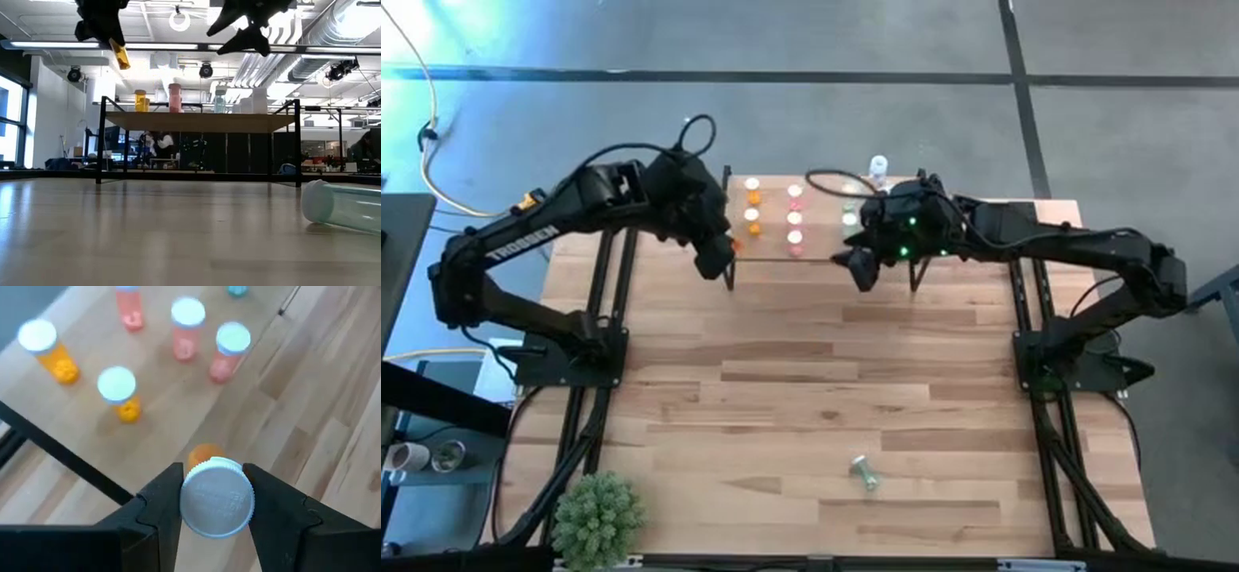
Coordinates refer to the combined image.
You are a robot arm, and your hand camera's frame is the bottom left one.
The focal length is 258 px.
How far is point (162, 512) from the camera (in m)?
0.07
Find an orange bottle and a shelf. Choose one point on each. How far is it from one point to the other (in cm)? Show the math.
Orange bottle: pixel (215, 494), depth ~ 8.8 cm
Shelf: pixel (105, 457), depth ~ 23.0 cm
Offset across the image ~ 8.7 cm
Depth offset = 23.0 - 8.8 = 14.2 cm
Total distance = sqrt(offset across the image**2 + depth offset**2) = sqrt(8.7**2 + 14.2**2) = 16.7 cm
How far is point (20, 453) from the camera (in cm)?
36.4
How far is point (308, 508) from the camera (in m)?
0.07
